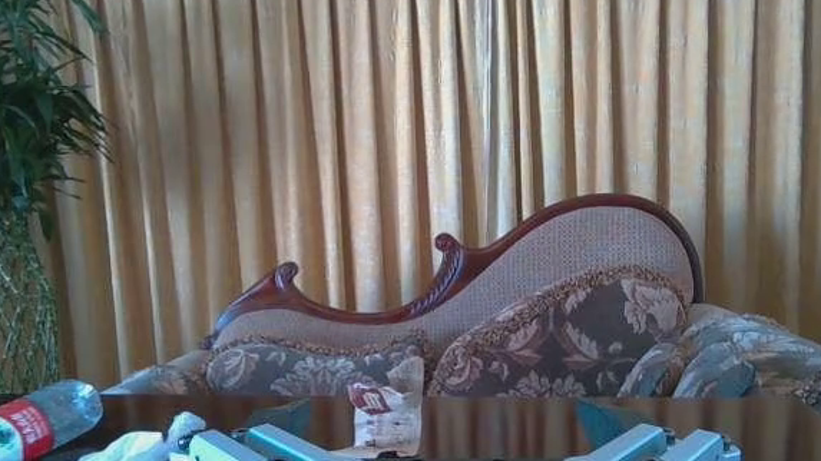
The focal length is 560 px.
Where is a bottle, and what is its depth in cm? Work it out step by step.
Pixel: (22, 428)
Edges: (14, 400), (39, 457)
Apparent span = √((39 − 14)² + (457 − 400)²) = 62 px
Physical span ≈ 6.2 cm
Distance from the camera = focal length × physical span / apparent span = 560 × 6.2 / 62 = 56.0 cm
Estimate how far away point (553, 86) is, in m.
2.30
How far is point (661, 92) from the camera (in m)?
2.26
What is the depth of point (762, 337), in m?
1.30
